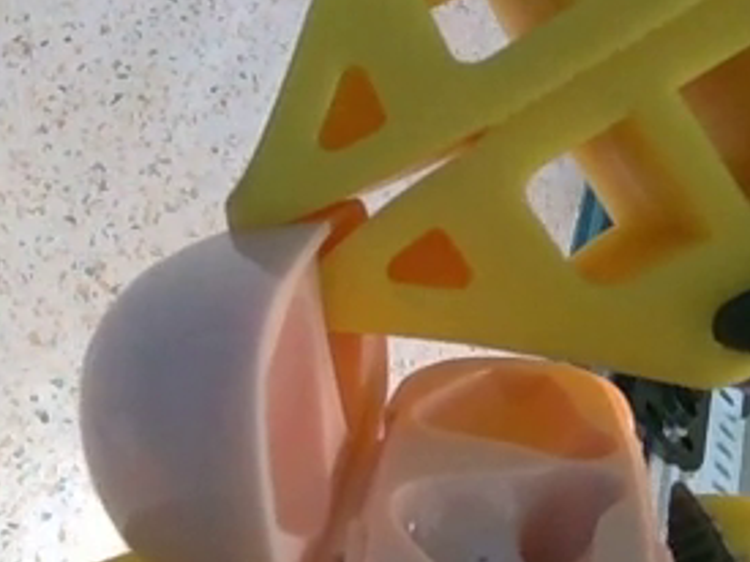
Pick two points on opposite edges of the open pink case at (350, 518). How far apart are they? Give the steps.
Physical span ≈ 3.5 cm
Endpoints: (113, 518), (653, 518)
Span in the image = 653 - 113 = 540 px
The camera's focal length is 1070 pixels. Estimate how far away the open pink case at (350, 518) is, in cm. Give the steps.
Distance from the camera = focal length * physical span / span in the image = 1070 * 3.5 / 540 = 6.9 cm
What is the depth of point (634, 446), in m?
0.08
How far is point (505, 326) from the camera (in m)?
0.08
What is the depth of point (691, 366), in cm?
7.5
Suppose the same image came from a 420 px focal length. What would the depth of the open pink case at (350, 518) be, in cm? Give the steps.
Distance from the camera = focal length * physical span / span in the image = 420 * 3.5 / 540 = 2.7 cm
